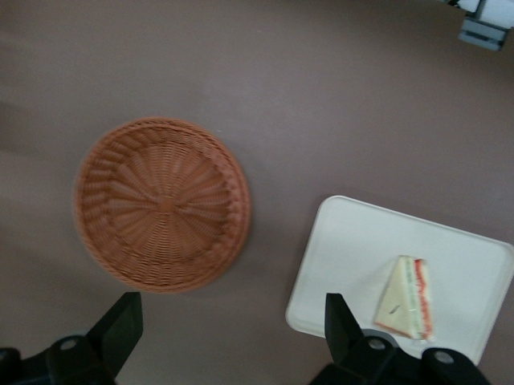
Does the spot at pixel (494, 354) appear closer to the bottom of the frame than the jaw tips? yes
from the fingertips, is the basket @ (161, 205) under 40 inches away yes
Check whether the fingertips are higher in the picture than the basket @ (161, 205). no
